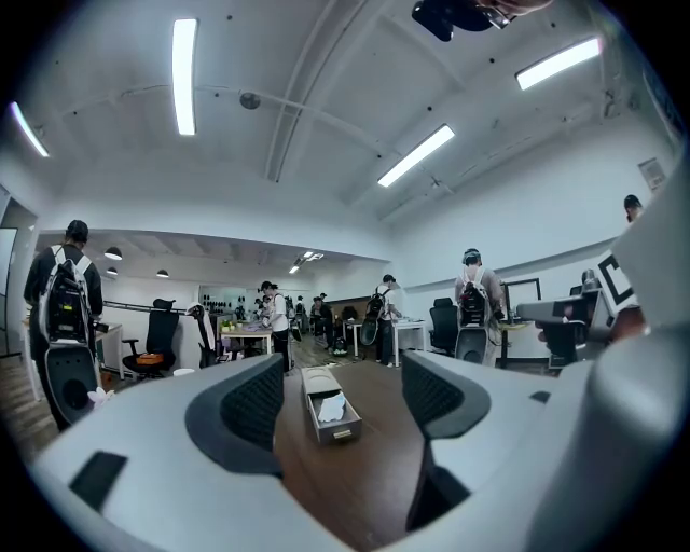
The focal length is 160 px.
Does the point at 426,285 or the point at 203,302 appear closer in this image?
the point at 426,285

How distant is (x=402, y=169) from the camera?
6.175 feet

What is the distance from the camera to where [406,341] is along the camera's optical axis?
11.344 feet

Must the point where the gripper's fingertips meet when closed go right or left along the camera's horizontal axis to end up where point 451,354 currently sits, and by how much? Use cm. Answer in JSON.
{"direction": "right", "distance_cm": 186.5}

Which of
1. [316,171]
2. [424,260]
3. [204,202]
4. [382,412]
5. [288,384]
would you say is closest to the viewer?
[382,412]

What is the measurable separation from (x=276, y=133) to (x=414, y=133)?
6.399ft

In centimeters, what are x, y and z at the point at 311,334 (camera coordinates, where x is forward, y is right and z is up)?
(560.5, -117.5, -212.6)

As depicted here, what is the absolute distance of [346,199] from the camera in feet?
10.885

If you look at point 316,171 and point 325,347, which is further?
point 325,347

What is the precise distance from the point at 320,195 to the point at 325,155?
0.855 metres

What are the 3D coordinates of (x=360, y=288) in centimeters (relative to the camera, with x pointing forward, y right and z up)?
(497.1, 52.3, -38.7)

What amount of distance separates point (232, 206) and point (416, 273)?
3.666 metres

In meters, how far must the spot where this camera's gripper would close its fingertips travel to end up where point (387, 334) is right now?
2.955

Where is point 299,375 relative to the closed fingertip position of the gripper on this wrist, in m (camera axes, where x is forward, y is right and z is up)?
(0.641, -0.239, -0.466)

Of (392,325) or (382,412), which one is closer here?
(382,412)

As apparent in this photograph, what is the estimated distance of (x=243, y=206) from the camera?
228.0 cm

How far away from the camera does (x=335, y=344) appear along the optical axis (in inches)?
141.32

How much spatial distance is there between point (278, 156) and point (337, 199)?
57.41 inches

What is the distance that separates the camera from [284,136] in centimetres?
182.3

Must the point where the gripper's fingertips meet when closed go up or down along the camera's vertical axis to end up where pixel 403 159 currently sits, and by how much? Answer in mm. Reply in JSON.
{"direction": "up", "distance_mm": 1526}

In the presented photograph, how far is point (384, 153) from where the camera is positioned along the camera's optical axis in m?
2.139

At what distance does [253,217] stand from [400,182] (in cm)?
269.9

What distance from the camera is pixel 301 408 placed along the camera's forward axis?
452mm

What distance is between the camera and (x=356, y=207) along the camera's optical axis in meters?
3.468

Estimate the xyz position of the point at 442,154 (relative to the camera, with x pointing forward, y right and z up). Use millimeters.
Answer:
(2001, 1579, 1941)

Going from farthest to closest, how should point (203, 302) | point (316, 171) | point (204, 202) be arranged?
1. point (203, 302)
2. point (316, 171)
3. point (204, 202)

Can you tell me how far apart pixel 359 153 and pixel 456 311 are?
3113mm
